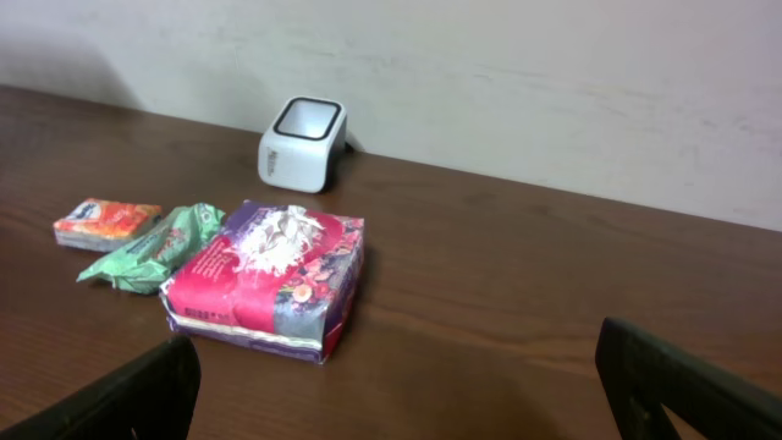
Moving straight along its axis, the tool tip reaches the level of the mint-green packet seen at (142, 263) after 7.5 in.
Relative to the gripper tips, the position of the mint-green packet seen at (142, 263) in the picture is higher.
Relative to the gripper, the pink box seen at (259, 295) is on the left.
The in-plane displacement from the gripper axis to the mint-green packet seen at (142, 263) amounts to 7.6 in left and 3.5 in down.
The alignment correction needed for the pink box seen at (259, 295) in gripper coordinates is 3.4 in left and 3.3 in down.
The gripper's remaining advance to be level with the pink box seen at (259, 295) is 5.8 in.
